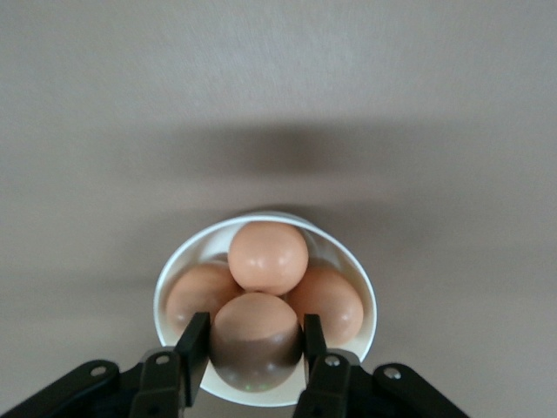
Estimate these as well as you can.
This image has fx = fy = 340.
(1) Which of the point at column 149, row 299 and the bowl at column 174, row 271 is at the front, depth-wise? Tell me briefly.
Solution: The bowl at column 174, row 271 is closer.
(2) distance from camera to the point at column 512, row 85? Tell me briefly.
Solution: Looks like 18.7cm.
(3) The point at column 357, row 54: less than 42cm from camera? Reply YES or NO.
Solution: YES.
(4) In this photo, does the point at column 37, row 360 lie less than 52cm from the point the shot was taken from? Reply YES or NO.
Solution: YES.
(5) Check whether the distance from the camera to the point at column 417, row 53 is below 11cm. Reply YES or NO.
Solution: NO.
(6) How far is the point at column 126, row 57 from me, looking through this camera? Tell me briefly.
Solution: About 18.6cm.
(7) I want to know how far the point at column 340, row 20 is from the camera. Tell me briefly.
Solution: I'd say 17.9cm.
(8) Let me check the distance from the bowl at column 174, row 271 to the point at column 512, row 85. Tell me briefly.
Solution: approx 21.4cm
